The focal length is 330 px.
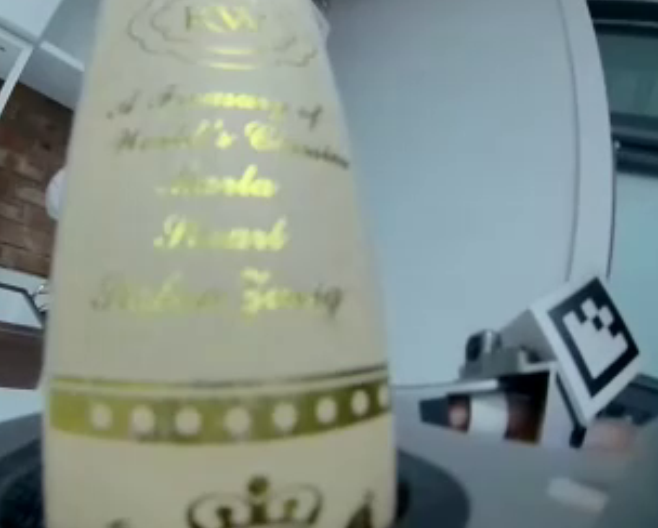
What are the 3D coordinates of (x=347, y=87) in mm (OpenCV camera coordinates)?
(112, -710, 1283)

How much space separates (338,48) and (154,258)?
1.622 meters

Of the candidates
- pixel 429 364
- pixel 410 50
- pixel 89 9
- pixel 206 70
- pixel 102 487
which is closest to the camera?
pixel 102 487

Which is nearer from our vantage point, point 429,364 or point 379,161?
point 429,364

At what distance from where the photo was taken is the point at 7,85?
0.284m

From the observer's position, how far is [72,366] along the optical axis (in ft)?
0.155

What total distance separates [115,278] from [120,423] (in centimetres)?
2.7

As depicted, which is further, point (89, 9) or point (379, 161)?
point (379, 161)

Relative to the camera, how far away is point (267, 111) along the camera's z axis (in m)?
0.069

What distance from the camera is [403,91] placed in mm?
1179

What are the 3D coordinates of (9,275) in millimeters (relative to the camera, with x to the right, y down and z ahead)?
(-687, 42, 487)

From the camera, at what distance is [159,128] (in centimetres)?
5.8

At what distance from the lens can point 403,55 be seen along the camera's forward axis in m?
1.216

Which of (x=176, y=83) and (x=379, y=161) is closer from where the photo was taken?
(x=176, y=83)

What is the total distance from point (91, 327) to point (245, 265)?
32 mm

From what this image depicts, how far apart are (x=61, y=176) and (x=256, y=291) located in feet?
1.997

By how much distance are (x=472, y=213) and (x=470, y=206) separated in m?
0.021

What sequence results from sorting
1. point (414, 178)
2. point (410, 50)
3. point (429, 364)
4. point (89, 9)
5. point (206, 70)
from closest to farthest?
1. point (206, 70)
2. point (89, 9)
3. point (429, 364)
4. point (414, 178)
5. point (410, 50)

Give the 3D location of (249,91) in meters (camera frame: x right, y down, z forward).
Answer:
(-0.016, -0.040, 0.068)

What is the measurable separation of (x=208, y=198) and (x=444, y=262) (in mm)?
1002

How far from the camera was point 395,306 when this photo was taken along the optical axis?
39.97 inches

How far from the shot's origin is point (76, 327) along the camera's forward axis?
0.049 meters

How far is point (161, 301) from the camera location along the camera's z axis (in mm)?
52
